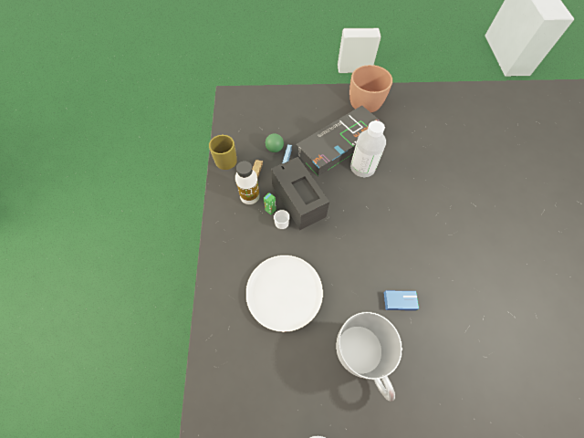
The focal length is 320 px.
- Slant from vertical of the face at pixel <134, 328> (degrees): 90
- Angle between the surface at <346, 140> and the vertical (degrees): 90
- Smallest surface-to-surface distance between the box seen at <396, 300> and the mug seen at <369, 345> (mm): 45
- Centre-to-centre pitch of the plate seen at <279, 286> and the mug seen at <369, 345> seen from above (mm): 165
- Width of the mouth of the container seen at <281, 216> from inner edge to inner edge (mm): 29
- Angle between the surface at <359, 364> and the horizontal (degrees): 0
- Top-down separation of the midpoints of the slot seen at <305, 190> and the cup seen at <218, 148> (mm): 216
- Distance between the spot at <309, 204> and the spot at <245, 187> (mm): 131
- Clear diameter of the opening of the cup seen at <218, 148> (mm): 49
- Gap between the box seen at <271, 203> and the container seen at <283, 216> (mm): 15
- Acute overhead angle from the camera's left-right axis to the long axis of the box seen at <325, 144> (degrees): 37
